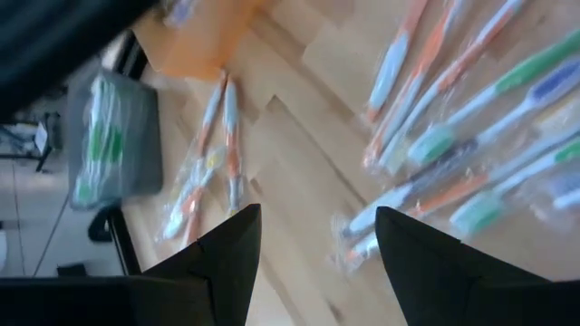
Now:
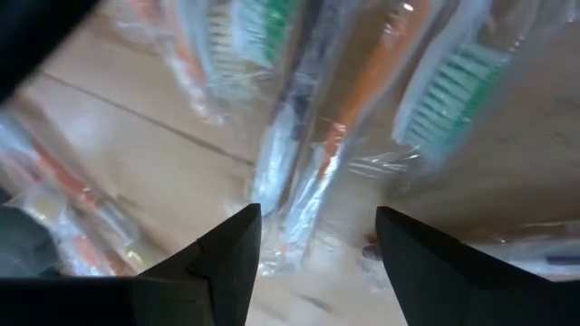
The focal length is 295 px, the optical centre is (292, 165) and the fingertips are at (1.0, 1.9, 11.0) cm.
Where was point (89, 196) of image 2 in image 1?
[234, 169]
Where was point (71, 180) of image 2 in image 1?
[233, 155]
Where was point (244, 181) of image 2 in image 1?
[354, 210]
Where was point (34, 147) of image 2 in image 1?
[234, 128]
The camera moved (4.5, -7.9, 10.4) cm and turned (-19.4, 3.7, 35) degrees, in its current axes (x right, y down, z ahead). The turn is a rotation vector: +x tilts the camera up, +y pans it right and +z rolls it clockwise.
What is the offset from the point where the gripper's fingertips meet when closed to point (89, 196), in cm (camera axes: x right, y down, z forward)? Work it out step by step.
Same point in image 1: (234, 169)
Lens distortion: small
Without the rotation = (234, 169) rotated by (19.4, -3.7, -35) degrees = (196, 113)
Parallax in x = 196 - 89 = 107 px
Pixels from centre = 196 - 292 = -96 px
Depth = (focal length * move right - pixels from centre * move ahead) / parallax = (295 * 4.5 - (-96) * 10.4) / 107 = (1327.5 - (-998.4)) / 107 = 2325.9 / 107 = 21.7 cm
Right of the camera ≈ -15.1 cm
Down from the camera ≈ 2.3 cm
From the fingertips = (right, down, depth) - fingertips = (-15.1, 2.3, 21.7) - (1.0, 1.9, 11.0) = (-16.1, 0.4, 10.7) cm
If I closed now, would that point be between the fingertips? no
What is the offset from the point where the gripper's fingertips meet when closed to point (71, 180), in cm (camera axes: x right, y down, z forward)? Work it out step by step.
Same point in image 1: (233, 155)
Lens distortion: small
Without the rotation = (233, 155) rotated by (19.4, -3.7, -35) degrees = (185, 101)
Parallax in x = 185 - 71 = 114 px
Pixels from centre = 185 - 292 = -107 px
Depth = (focal length * move right - pixels from centre * move ahead) / parallax = (295 * 4.5 - (-107) * 10.4) / 114 = (1327.5 - (-1112.8)) / 114 = 2440.3 / 114 = 21.4 cm
Right of the camera ≈ -16.3 cm
Down from the camera ≈ 1.1 cm
From the fingertips = (right, down, depth) - fingertips = (-16.3, 1.1, 21.4) - (1.0, 1.9, 11.0) = (-17.3, -0.8, 10.4) cm
If I closed now, would that point be between the fingertips? no
